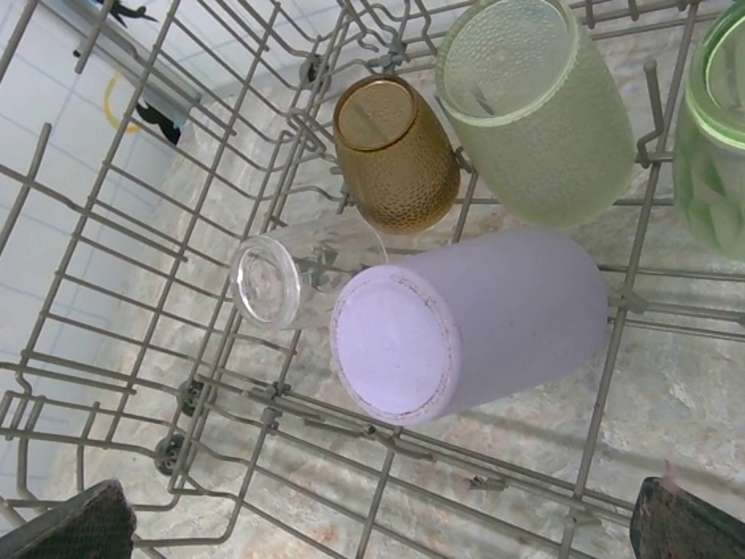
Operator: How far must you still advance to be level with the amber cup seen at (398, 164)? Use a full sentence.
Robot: For the fingertips to be even with the amber cup seen at (398, 164), the arm must advance 224 mm.
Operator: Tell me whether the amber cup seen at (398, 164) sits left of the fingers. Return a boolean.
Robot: false
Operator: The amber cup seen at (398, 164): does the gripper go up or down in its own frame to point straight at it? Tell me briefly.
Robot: Move the gripper up.
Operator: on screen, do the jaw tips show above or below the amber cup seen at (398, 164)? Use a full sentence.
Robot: In the image, the jaw tips are below the amber cup seen at (398, 164).
